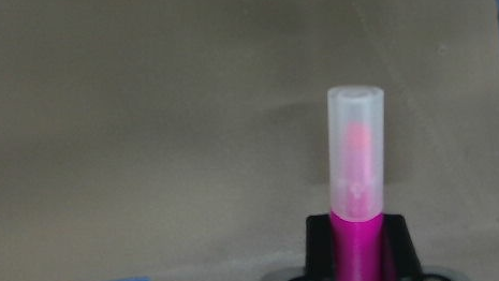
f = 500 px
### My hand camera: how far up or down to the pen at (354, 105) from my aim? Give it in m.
In the gripper frame, the vertical correction needed to align with the pen is 0.049 metres up.

